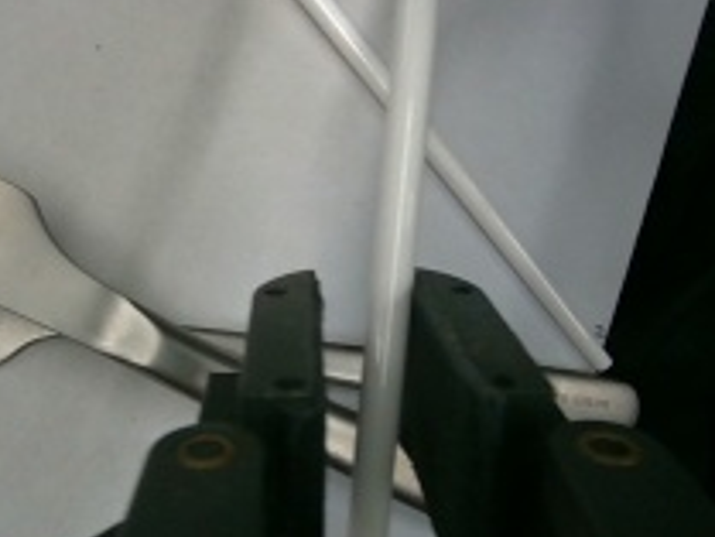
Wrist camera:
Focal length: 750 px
> I need to know: is the spot at pixel (617, 46) nearer the camera than the spot at pixel (244, 299) is? Answer yes or no.
no
> What distance separates the spot at pixel (254, 32) from the camera, in centimetres? Number only.
16.4
> Who's closer to the camera, the spot at pixel (586, 11) or the spot at pixel (210, 169)?
spot at pixel (210, 169)
> What is the depth value of the spot at pixel (189, 224), in centimetres? Number only.
15.3
> Give me the direct distance from the spot at pixel (586, 11) to the spot at pixel (617, 46). [centimetres] Number only.
1.2
> Based on this photo, what's the distance between the spot at pixel (254, 32) and the spot at pixel (189, 224), in centimetres? Number only.
4.6
> How far off is the spot at pixel (463, 480) from whoever took this picture, in centimetres? Number only.
8.0
